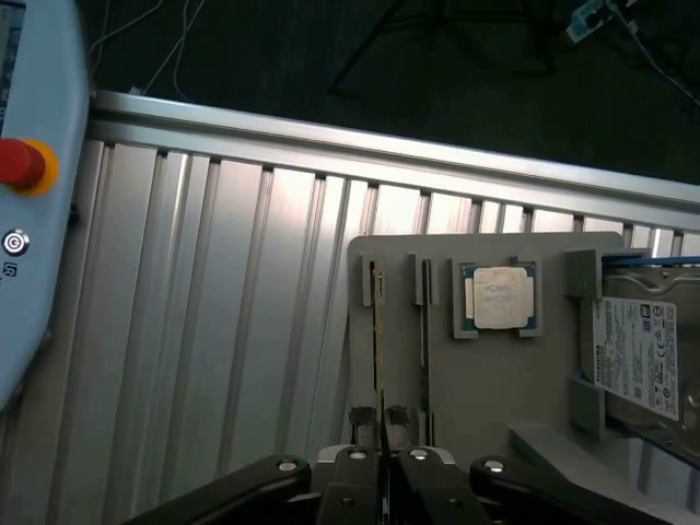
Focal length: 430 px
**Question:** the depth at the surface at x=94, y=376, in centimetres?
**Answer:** Somewhere near 31.5 cm.

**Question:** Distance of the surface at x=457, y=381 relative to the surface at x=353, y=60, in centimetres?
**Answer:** Around 100.1 cm, point to point.

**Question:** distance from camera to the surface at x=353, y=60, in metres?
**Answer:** 1.101 m or so.

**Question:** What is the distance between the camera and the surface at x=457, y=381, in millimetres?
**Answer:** The camera is 315 mm from the surface at x=457, y=381.

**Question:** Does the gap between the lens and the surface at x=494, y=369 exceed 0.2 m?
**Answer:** yes

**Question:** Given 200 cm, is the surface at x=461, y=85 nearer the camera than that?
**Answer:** yes

